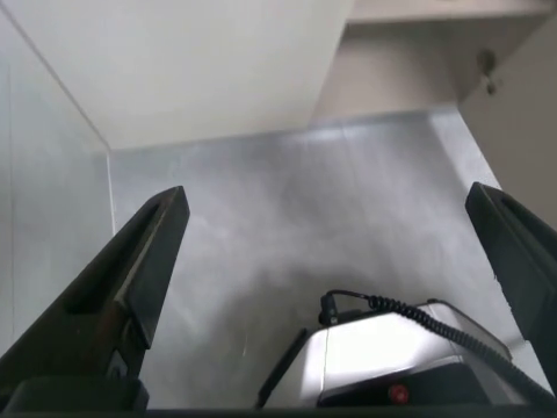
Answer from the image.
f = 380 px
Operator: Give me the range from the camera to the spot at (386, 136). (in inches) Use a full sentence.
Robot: From the viewpoint of this photo, the spot at (386, 136) is 37.9 in away.
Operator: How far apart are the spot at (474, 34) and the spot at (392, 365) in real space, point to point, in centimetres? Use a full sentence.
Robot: The segment joining the spot at (474, 34) and the spot at (392, 365) has a length of 69.5 cm.
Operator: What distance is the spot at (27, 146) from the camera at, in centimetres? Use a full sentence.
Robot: Looking through the camera, the spot at (27, 146) is about 50.2 cm away.
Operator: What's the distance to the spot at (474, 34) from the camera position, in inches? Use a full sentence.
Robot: The estimated depth of the spot at (474, 34) from the camera is 30.9 in.
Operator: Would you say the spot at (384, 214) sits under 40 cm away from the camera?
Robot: No
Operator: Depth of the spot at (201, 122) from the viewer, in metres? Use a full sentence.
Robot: Measured from the camera, the spot at (201, 122) is 0.700 m away.
